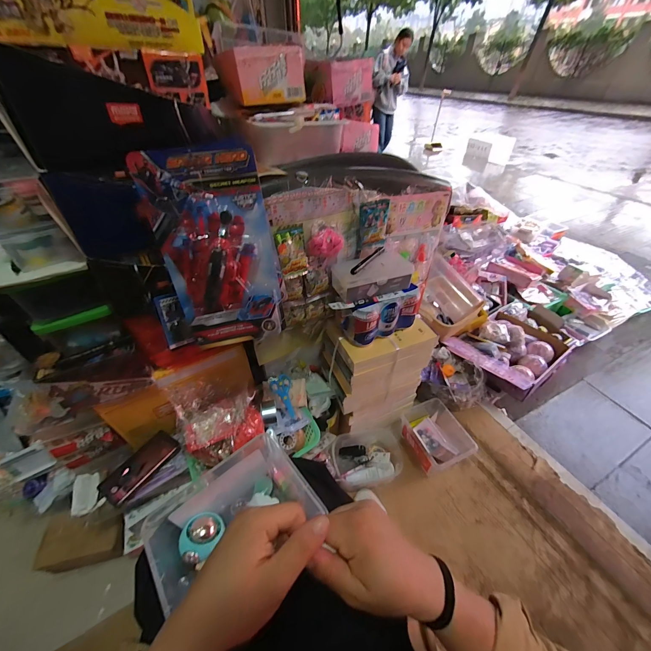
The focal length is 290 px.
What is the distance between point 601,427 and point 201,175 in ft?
5.39

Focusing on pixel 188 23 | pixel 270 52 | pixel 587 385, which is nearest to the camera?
pixel 188 23

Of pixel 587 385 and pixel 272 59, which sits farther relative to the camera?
pixel 587 385

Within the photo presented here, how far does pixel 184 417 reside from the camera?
64.2cm

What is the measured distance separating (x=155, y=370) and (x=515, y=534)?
100.7 cm

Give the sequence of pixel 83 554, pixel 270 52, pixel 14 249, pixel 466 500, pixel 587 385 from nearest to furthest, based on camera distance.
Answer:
pixel 14 249 → pixel 270 52 → pixel 83 554 → pixel 466 500 → pixel 587 385

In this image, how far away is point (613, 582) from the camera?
0.70 m

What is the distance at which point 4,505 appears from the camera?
0.73 m

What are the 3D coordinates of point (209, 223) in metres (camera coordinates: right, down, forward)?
(-0.177, -0.155, 0.434)

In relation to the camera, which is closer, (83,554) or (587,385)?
(83,554)

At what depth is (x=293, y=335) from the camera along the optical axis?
2.487 ft

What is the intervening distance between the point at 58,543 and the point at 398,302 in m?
1.00

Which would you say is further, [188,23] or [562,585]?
[562,585]

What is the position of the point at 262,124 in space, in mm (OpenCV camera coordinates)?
(-117, -369, 525)

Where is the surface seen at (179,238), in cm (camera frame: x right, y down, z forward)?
(-22.1, -13.2, 43.2)

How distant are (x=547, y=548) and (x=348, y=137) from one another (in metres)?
1.15

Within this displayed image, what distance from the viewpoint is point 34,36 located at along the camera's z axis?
311 millimetres

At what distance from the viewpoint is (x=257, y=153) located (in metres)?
0.58

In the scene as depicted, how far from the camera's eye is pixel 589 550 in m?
0.74

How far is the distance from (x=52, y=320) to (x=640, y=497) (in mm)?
1728

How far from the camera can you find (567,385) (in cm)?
128.3

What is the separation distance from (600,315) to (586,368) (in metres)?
0.36

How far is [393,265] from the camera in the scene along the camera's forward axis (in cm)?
67.8
